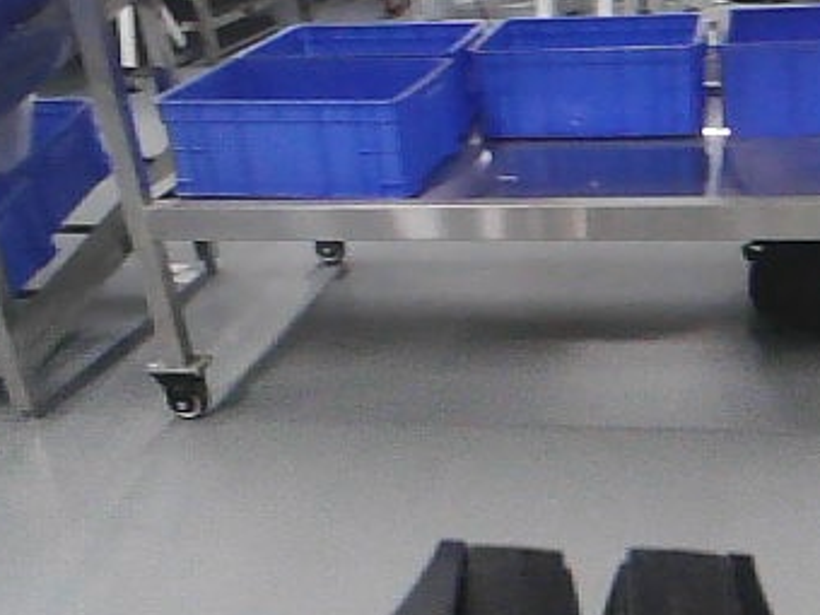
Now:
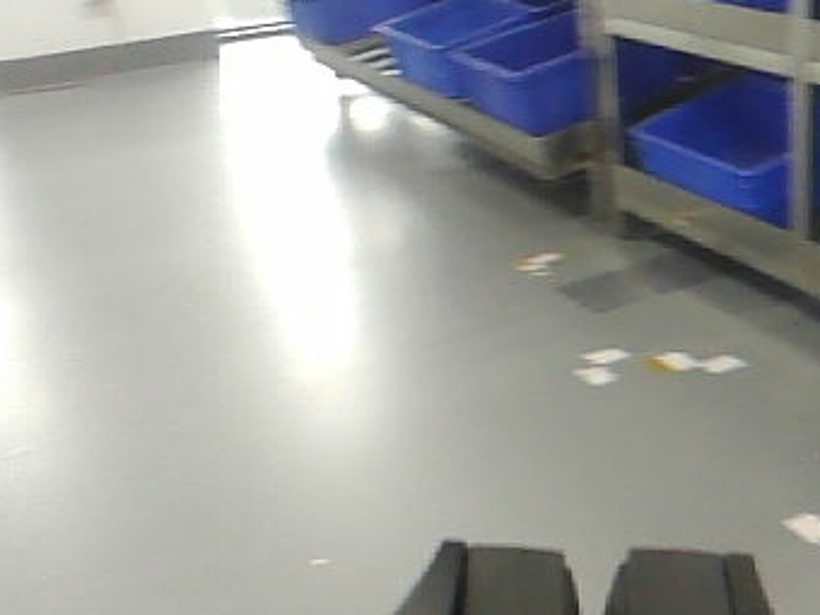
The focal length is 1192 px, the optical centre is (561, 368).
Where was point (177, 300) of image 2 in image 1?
out of view
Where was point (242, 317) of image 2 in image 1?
out of view
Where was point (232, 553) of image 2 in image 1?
[25, 540]
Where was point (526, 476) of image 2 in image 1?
[305, 440]
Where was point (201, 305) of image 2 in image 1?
out of view
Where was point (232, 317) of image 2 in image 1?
out of view
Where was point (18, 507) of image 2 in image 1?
out of view
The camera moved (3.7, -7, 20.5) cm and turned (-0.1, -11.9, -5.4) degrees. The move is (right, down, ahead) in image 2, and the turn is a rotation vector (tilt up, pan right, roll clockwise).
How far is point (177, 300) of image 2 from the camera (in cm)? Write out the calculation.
Same point in image 1: out of view, so can't triangulate
Depth by eye ~ 259.6 cm
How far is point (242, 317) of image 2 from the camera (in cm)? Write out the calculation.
Same point in image 1: out of view, so can't triangulate
Depth by eye ~ 249.4 cm
